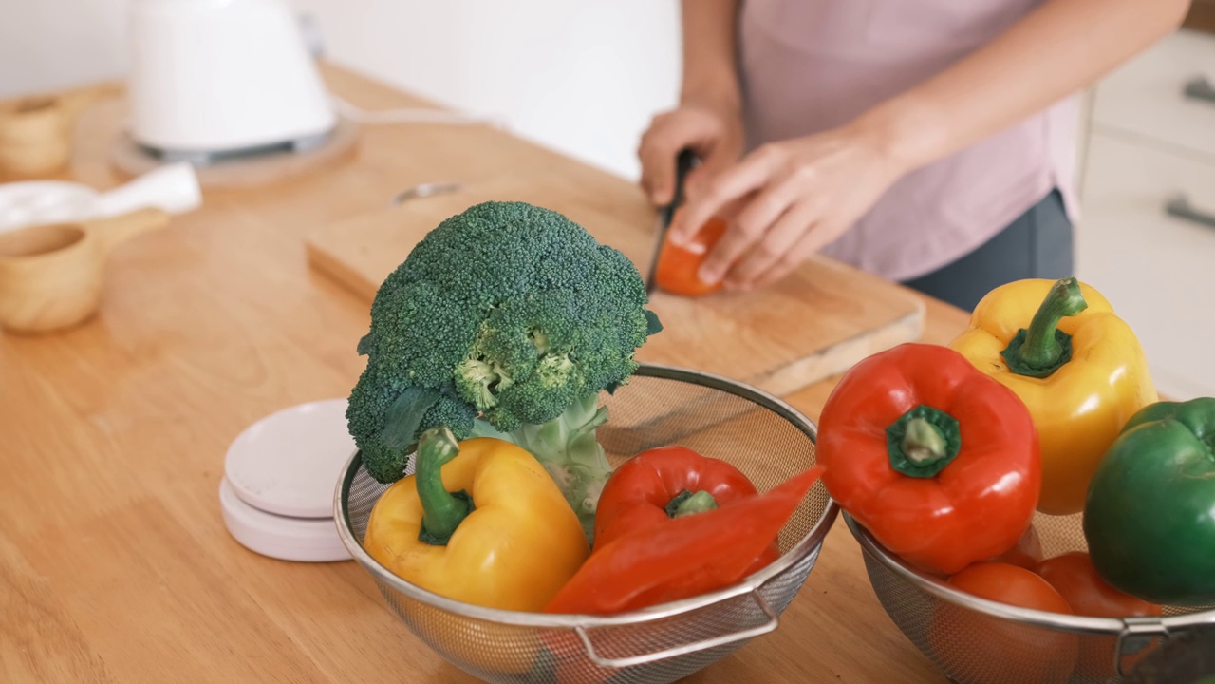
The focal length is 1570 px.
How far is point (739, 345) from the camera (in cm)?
108.0
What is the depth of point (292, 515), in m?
0.87
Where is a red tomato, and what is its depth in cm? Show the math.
Pixel: (1002, 635)
Endpoints: (936, 613), (1078, 649)
Span in the image = √((1078 - 936)² + (649 - 613)²) = 146 px
True span ≈ 6.3 cm
Depth = focal length · true span / span in the image = 1570 · 6.3 / 146 = 67.7 cm
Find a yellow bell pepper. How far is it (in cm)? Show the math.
Pixel: (1062, 375)
Endpoints: (1025, 280), (1081, 509)
Span in the image = √((1081 - 1025)² + (509 - 280)²) = 236 px
True span ≈ 10.9 cm
Depth = focal length · true span / span in the image = 1570 · 10.9 / 236 = 72.5 cm
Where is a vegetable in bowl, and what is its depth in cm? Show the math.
Pixel: (502, 343)
Endpoints: (346, 416), (641, 277)
Span in the image = √((641 - 346)² + (416 - 277)²) = 326 px
True span ≈ 15.4 cm
Depth = focal length · true span / span in the image = 1570 · 15.4 / 326 = 74.2 cm
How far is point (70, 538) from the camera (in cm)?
89.8
